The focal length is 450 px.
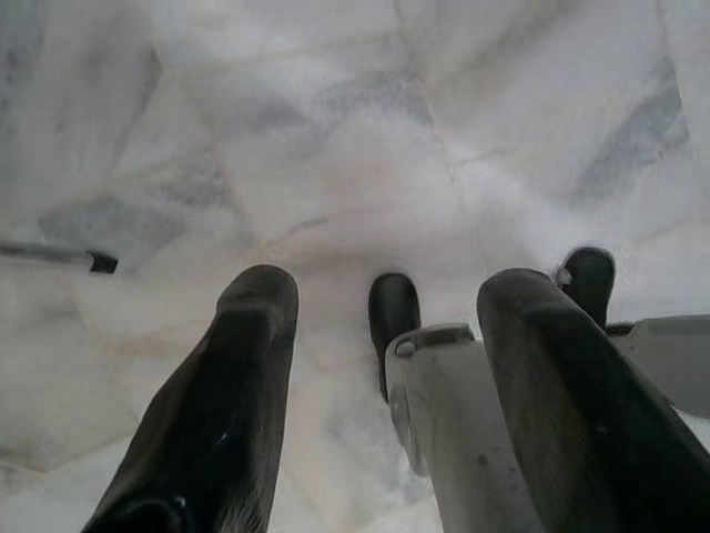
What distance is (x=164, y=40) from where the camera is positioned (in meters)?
0.58

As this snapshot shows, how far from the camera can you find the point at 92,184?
600 millimetres

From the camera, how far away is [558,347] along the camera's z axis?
0.232ft

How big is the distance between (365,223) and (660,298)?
43.3cm

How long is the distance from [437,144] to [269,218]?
244 mm

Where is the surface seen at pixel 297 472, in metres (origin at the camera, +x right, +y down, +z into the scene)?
(-0.088, 0.292, 0.641)

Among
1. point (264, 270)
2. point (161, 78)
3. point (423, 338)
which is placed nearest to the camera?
point (264, 270)

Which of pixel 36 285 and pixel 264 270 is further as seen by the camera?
pixel 36 285

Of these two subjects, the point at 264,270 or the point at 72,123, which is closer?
the point at 264,270

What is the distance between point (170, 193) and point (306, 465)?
41.8 centimetres

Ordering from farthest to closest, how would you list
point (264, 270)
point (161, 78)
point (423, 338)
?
1. point (161, 78)
2. point (423, 338)
3. point (264, 270)

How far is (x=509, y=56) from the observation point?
594 millimetres

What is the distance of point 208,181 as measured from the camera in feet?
1.97

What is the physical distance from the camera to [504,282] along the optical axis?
9.8cm

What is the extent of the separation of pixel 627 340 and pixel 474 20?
0.44m

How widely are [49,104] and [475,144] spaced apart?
55.9 cm

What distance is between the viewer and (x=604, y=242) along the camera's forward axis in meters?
0.63

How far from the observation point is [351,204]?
60.7cm

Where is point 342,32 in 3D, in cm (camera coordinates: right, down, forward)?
(-2.3, -29.9, 58.2)

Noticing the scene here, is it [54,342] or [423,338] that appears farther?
[54,342]

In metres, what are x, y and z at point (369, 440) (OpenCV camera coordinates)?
(0.014, 0.246, 0.640)

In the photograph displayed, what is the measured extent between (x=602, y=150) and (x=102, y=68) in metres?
0.67

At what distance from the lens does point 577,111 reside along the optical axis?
0.61 metres
